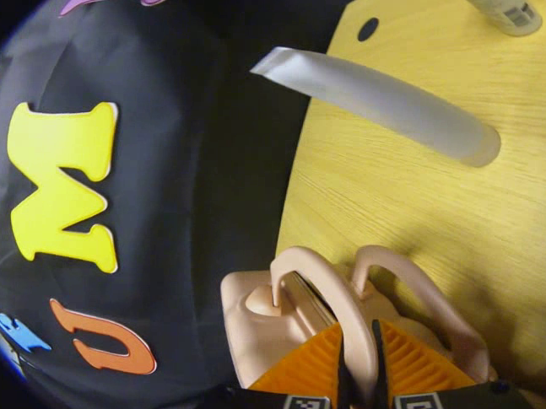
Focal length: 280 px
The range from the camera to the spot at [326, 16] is sixteen inches.
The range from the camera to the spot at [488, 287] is five inches.
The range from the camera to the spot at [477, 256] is six inches.
